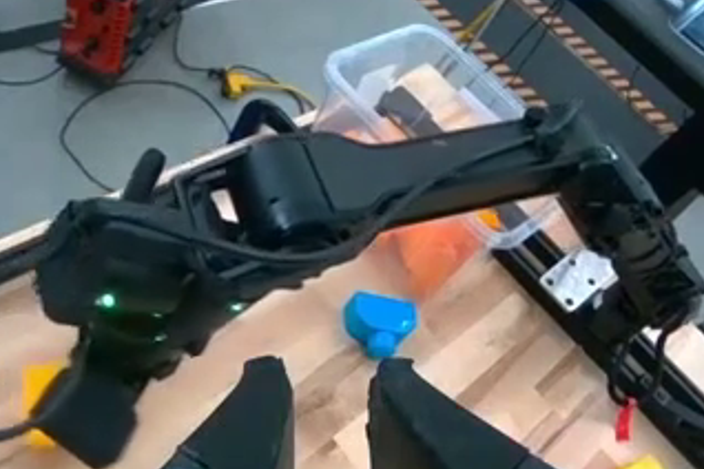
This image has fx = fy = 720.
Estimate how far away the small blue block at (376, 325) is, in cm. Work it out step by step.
Actual size ≈ 6.9 cm
Edge pixels: (346, 325), (417, 325)
Size in the image = 417 − 346 = 71 px
Distance from the camera = focal length × actual size / size in the image = 720 × 6.9 / 71 = 70.0 cm
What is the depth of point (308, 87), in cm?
223.6
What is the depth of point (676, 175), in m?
1.072
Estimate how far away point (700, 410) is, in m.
0.775
